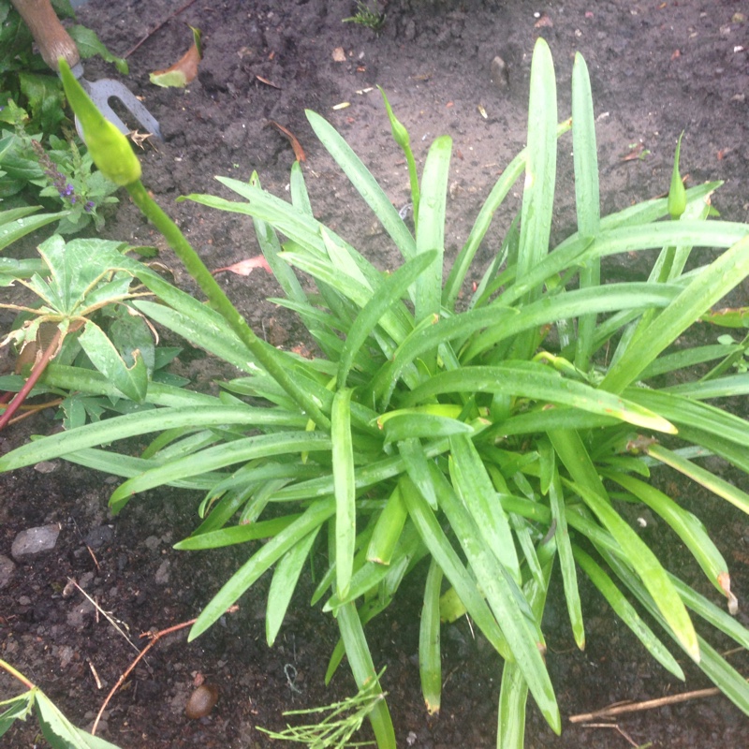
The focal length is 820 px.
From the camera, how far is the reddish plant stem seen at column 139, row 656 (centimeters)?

Depth: 80.3cm.

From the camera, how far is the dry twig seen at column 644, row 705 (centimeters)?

Depth: 76.2cm.

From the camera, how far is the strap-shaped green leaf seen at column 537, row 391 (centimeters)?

Depth: 61.6cm.

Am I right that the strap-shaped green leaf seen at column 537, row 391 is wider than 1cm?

yes

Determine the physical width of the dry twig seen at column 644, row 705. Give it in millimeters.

About 7mm across.

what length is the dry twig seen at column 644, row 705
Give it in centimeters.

It measures roughly 14.3cm.

